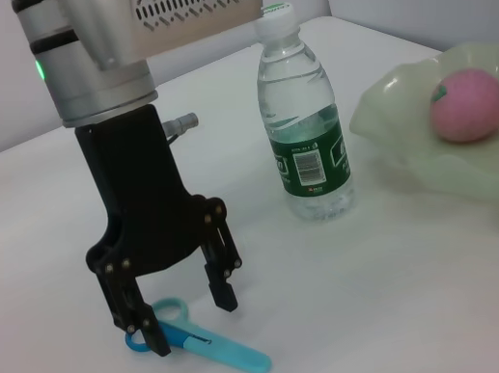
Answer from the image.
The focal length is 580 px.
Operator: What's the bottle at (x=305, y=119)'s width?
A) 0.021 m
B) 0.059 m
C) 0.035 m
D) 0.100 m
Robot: B
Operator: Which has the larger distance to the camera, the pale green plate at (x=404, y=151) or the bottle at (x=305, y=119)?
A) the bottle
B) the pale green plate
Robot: B
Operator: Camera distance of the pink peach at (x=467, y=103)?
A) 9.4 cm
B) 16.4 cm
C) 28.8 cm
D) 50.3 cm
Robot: D
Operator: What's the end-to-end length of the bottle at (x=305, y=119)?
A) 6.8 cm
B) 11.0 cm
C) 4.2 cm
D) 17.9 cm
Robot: D
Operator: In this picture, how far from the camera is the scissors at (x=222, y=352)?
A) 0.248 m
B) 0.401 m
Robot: B
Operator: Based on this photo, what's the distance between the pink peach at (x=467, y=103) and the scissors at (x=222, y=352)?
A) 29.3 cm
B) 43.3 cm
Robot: A
